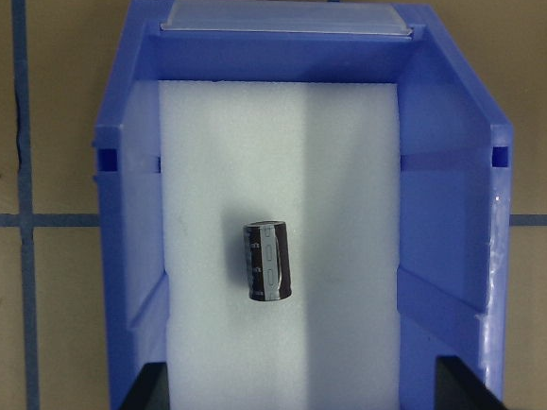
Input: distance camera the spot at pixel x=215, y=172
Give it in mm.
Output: 329 mm
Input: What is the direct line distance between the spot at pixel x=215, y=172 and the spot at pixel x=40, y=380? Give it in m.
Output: 0.213 m
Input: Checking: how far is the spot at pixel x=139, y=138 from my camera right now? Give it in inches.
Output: 9.8 in
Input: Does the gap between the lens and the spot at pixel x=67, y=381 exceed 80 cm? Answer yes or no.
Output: No
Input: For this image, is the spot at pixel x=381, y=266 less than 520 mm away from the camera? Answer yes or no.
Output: Yes
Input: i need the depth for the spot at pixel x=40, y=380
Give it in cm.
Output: 33.8 cm
